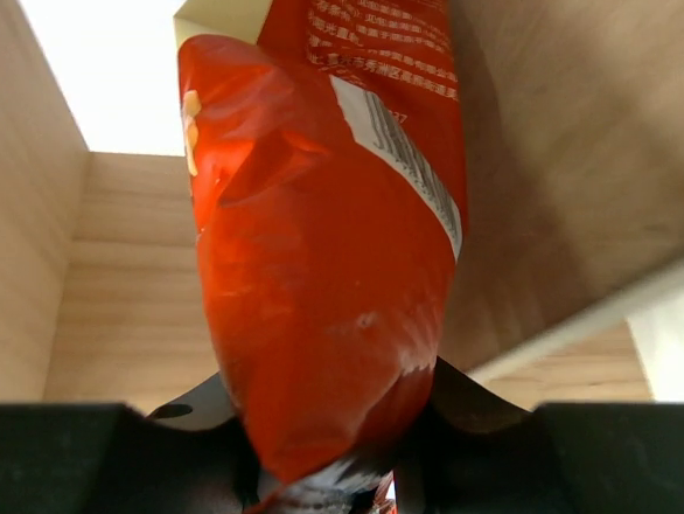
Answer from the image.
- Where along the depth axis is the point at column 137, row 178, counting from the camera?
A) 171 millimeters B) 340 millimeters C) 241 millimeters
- B) 340 millimeters
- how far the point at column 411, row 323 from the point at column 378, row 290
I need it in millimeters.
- 9 millimeters.
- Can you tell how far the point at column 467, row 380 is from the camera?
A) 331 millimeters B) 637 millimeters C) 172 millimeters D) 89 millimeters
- D) 89 millimeters
